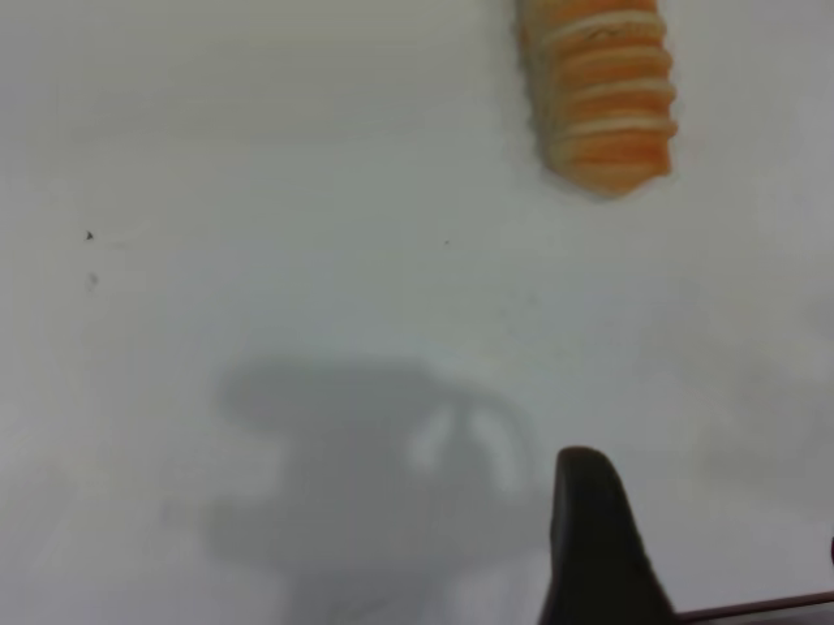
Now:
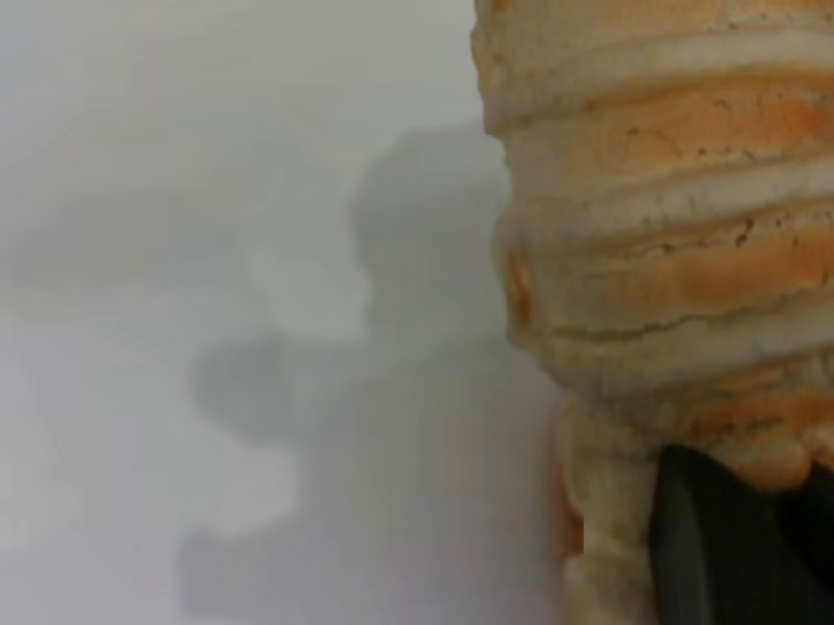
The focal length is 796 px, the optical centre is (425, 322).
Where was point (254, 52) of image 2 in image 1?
out of view
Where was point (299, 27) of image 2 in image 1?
out of view
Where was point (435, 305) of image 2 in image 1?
out of view
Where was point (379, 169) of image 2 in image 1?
out of view
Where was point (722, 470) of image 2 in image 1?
on the gripper
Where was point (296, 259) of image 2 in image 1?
out of view
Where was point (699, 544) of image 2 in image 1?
on the gripper
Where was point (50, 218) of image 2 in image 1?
out of view
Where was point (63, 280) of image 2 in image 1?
out of view
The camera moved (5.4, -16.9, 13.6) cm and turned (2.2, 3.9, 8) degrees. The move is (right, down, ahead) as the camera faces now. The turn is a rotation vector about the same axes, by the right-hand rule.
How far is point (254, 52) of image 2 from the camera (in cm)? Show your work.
Same point in image 1: out of view, so can't triangulate
Depth ≈ 28.9 cm
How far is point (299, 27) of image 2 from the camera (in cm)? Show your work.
Same point in image 1: out of view, so can't triangulate
Depth ≈ 29.3 cm
